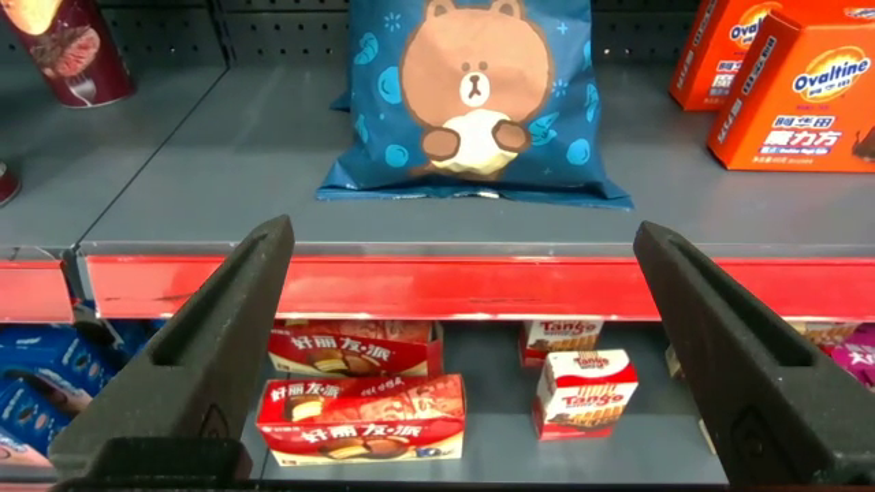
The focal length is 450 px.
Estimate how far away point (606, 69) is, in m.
0.476
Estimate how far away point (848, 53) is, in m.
0.276
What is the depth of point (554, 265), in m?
0.278
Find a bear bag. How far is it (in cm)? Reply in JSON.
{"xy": [470, 94], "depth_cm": 26.3}
